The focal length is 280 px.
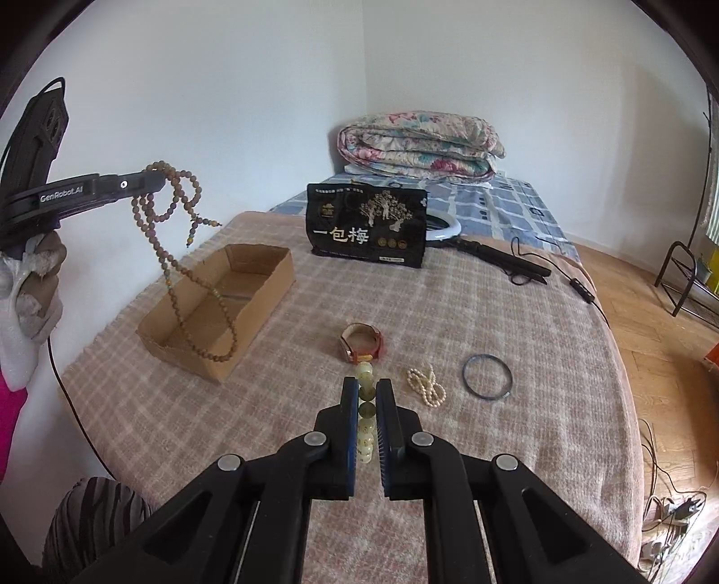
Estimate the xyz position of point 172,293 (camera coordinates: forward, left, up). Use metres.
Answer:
(0.374, 0.309, 0.031)

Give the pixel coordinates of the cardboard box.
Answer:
(252, 292)

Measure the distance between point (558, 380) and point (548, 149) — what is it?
1.540 m

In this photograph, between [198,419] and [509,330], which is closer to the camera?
[198,419]

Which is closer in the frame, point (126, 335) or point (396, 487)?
point (396, 487)

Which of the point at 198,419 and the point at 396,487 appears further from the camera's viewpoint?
the point at 198,419

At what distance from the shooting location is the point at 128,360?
351 millimetres

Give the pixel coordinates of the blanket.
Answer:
(315, 404)

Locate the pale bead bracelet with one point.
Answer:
(365, 382)

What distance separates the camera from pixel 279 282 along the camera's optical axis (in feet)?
1.414

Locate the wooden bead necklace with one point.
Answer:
[161,254]

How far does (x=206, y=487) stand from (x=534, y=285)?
0.577 m

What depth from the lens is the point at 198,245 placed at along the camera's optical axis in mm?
650

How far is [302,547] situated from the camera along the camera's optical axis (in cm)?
4.0

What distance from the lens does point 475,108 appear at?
1.145 m

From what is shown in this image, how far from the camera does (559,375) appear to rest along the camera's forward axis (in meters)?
0.305

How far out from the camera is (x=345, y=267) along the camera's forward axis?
52.5 cm

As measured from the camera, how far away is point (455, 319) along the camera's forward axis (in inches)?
15.78

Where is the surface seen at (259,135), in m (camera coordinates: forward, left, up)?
(0.723, 0.335, 0.577)

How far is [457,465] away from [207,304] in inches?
19.40

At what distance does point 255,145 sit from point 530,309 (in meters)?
0.884
